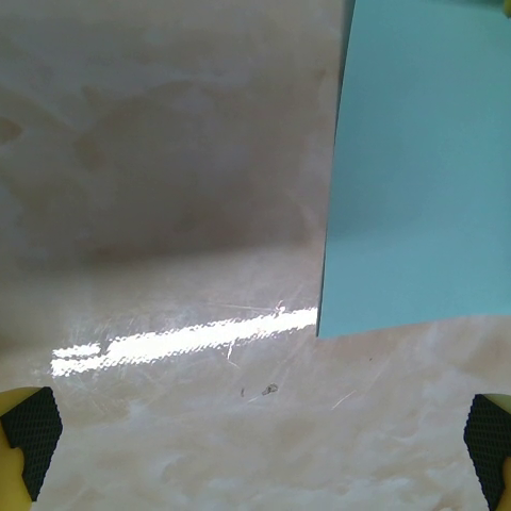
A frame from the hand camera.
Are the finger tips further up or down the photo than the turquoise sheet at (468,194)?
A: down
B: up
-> A
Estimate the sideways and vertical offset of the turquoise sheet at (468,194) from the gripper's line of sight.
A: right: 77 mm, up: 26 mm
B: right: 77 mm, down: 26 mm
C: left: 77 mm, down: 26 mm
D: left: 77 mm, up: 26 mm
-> A
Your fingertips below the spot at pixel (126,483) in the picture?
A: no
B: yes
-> A
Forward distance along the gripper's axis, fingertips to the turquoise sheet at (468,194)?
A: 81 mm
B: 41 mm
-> A
